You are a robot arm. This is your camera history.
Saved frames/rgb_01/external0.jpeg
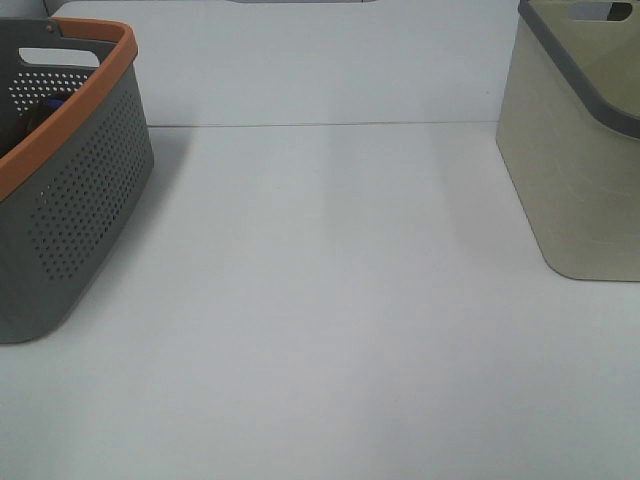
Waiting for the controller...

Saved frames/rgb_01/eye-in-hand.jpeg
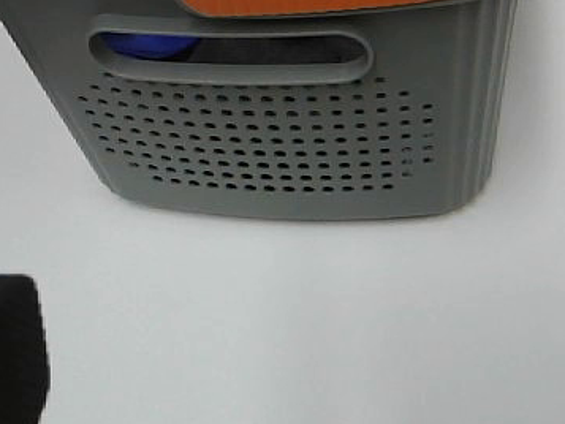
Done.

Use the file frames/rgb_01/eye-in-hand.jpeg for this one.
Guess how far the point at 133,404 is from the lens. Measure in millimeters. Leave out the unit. 396
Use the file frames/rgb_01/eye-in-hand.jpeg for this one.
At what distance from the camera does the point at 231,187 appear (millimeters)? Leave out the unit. 417
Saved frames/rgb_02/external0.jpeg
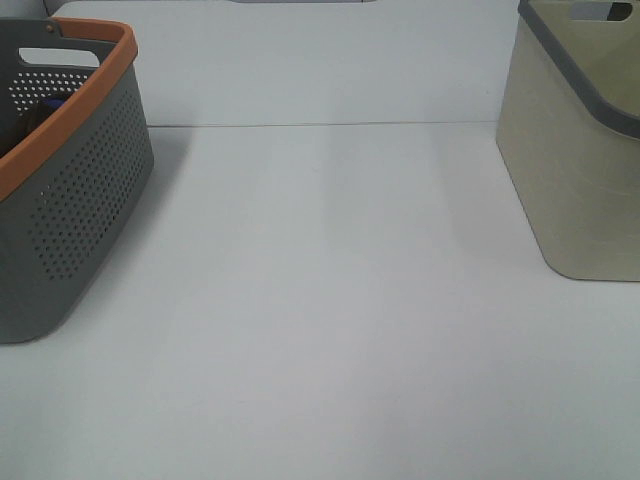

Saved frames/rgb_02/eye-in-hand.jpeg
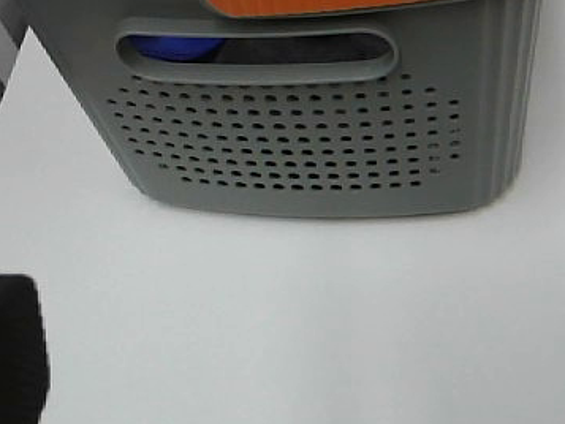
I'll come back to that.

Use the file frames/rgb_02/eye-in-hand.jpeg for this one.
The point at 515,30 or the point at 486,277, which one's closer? point at 515,30
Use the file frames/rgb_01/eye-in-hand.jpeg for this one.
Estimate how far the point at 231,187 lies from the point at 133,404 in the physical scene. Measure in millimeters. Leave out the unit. 114
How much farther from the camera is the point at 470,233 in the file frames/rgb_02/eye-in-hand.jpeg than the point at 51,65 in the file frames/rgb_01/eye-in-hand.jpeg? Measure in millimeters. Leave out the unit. 55
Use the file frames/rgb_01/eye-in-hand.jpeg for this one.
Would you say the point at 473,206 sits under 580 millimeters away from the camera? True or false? True.
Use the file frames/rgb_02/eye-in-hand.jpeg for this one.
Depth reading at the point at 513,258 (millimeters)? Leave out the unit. 405
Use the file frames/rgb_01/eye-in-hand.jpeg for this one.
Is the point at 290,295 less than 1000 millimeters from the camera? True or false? True.
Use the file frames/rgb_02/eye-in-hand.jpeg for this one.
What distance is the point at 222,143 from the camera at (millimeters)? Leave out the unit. 388
